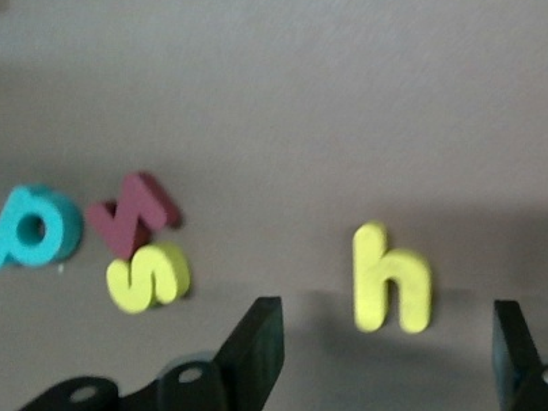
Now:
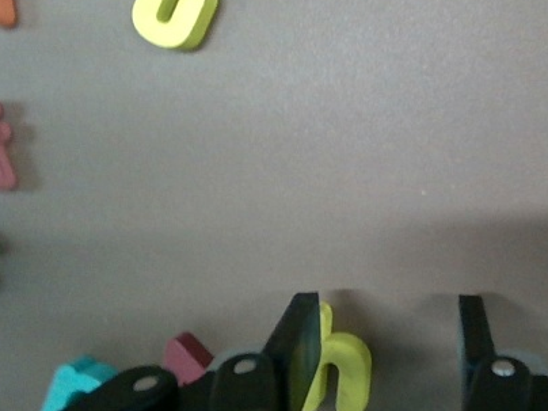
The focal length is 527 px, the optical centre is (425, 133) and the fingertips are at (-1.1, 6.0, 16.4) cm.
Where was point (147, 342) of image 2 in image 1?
[105, 177]
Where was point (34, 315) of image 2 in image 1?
out of view
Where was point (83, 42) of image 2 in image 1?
out of view
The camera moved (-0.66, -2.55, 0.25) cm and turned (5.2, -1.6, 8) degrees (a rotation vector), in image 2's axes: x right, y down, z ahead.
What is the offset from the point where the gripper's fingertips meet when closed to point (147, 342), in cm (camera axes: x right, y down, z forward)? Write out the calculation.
Match in image 1: (105, 177)
Lens distortion: small
With the camera's turn undone = (105, 177) rotated by (-5.2, 1.6, -8) degrees = (133, 268)
Parallax in y = 268 − 342 = -74 px
Pixels from centre = 268 − 133 = 135 px
Depth = (focal length × move down − pixels from centre × move ahead) ÷ parallax = (527 × (-2.55) − 135 × 0.25) ÷ (-74) = (-1343.85 − 33.75) ÷ (-74) = -1377.6 ÷ (-74) = 18.6 cm
Right of the camera ≈ -10.0 cm
Down from the camera ≈ 7.4 cm
From the fingertips = (right, down, depth) − fingertips = (-10.0, 7.4, 18.6) − (-1.1, 6.0, 16.4) = (-8.9, 1.4, 2.2) cm
Between the fingers? no
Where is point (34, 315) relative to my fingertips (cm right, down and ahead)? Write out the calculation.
Match in image 1: out of view, so can't triangulate
Estimated depth ≈ 18.8 cm
Right of the camera ≈ -14.1 cm
Down from the camera ≈ 6.6 cm
From the fingertips = (right, down, depth) − fingertips = (-14.1, 6.6, 18.8) − (-1.1, 6.0, 16.4) = (-13.0, 0.6, 2.4) cm
Between the fingers? no
